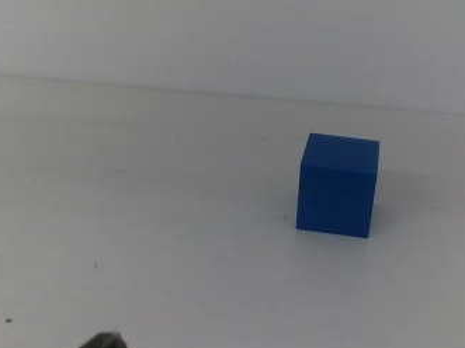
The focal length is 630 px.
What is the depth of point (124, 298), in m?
0.366
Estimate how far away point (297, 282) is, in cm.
39.0
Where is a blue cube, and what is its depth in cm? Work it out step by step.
Position in the image: (339, 184)
Opposite edges: (331, 233), (342, 136)
Size in the image = sqrt((342 - 331)**2 + (233 - 136)**2) = 98 px
Actual size ~ 7.1 cm
Distance = focal length * actual size / size in the image = 630 * 7.1 / 98 = 45.6 cm
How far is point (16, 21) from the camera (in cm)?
63.0
